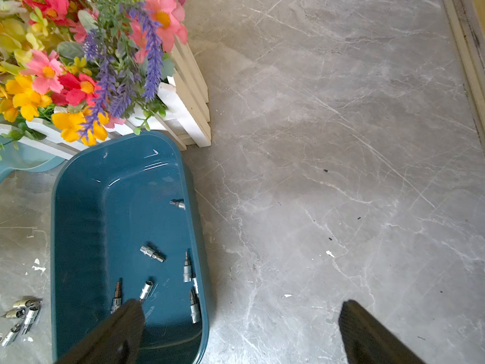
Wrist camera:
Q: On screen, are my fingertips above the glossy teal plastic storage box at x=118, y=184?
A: No.
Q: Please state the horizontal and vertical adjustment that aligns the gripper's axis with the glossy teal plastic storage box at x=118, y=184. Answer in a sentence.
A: In the end effector's frame, pointing the fingers straight at the glossy teal plastic storage box at x=118, y=184 calls for a shift of 0.178 m to the left and 0.045 m down.
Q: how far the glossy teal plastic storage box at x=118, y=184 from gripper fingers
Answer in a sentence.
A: Right now, the glossy teal plastic storage box at x=118, y=184 is 0.286 m from the gripper tips.
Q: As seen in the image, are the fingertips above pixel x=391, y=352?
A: Yes.
